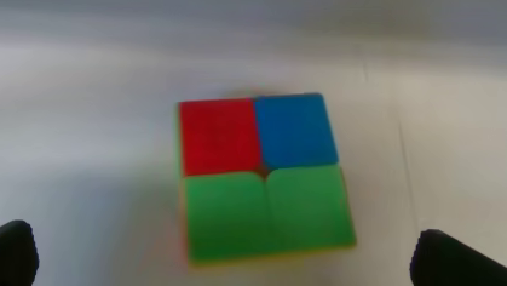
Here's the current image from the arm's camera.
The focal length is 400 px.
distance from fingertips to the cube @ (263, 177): 3.2 cm
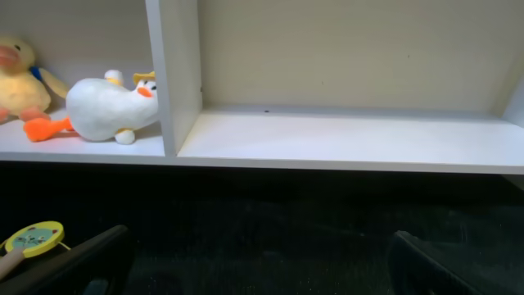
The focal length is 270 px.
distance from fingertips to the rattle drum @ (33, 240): 31.3 cm
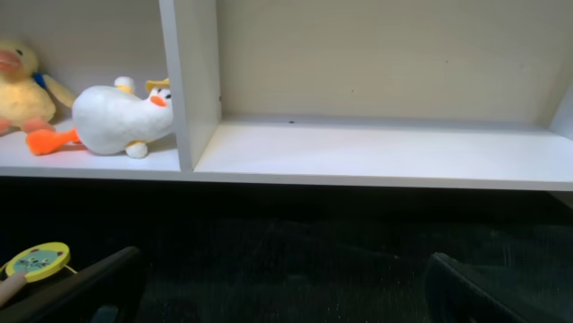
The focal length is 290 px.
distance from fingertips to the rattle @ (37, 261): 31.5 cm
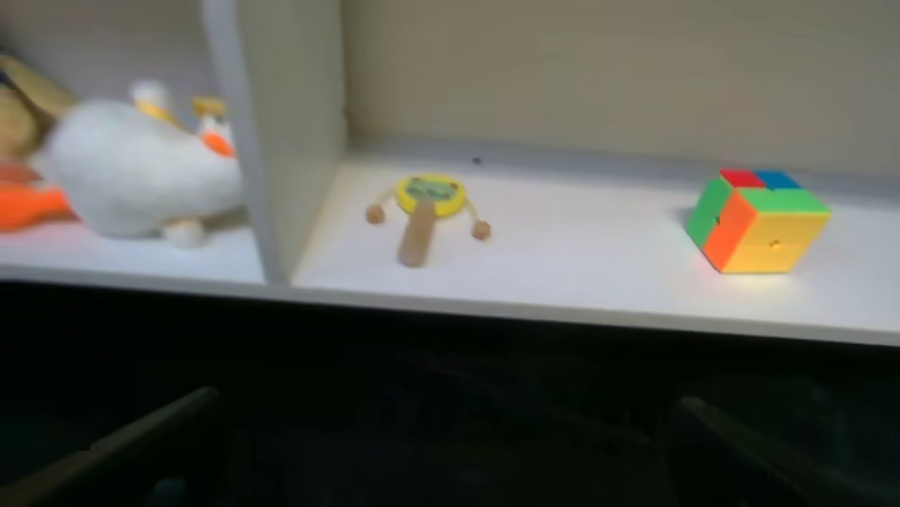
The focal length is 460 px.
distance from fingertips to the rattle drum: 22.3 cm
